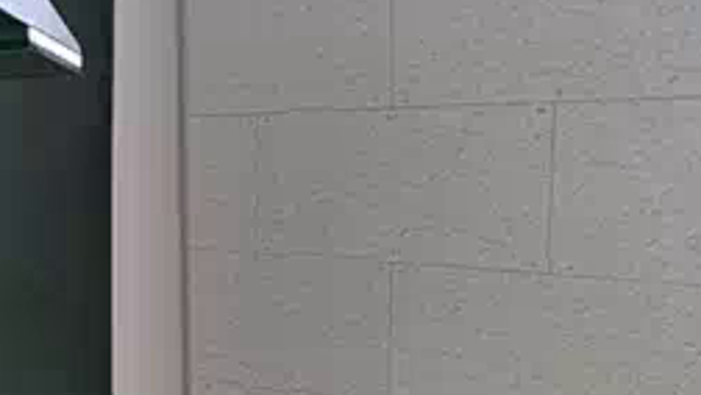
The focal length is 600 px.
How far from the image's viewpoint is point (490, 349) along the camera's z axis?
108.8cm

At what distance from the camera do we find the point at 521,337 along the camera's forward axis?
106.5 cm

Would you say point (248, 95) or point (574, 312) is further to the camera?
point (248, 95)

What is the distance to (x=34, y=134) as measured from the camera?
3.138ft

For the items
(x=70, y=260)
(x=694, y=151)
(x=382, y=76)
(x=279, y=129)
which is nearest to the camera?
(x=694, y=151)

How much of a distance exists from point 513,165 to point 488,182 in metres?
0.052

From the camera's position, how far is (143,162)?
1.233 metres

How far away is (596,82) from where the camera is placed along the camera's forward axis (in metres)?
1.010

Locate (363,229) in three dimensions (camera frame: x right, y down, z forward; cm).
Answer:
(2.4, 6.4, 118.3)

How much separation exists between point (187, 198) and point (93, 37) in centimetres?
41.7

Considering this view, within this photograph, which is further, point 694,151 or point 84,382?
point 84,382

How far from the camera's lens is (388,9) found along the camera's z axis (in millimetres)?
1153

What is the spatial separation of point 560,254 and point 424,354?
1.039ft

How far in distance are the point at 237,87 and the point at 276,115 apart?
11.3 cm

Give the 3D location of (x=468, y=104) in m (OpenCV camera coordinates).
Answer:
(0.212, -0.166, 1.096)

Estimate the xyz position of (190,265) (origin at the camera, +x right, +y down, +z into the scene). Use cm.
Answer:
(-36.4, 15.6, 135.2)

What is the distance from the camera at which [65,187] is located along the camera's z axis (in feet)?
3.315

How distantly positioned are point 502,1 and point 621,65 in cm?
23.0

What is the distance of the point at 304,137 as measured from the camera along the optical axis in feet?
4.030

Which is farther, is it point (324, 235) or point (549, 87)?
point (324, 235)

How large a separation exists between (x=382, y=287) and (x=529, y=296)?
0.279m

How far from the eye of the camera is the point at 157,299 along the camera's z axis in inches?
50.29

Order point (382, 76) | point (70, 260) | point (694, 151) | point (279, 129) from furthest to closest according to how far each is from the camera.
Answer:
point (279, 129) > point (382, 76) > point (70, 260) > point (694, 151)
